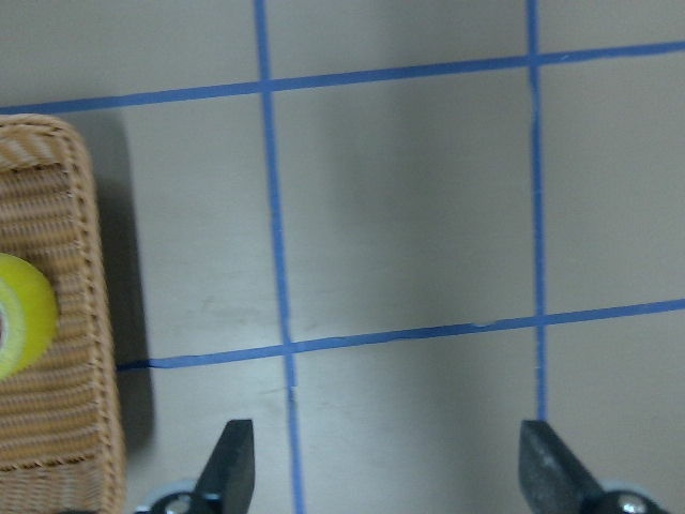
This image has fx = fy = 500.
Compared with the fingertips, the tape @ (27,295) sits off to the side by 273 millimetres to the left.
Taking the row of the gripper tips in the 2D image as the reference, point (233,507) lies below it.
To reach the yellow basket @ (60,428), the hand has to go left.
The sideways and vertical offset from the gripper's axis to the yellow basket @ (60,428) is 277 millimetres to the left and 131 millimetres down.
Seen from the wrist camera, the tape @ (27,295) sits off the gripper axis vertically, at 2 millimetres up.
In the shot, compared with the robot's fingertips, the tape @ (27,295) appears higher.
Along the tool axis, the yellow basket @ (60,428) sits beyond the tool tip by 286 millimetres.
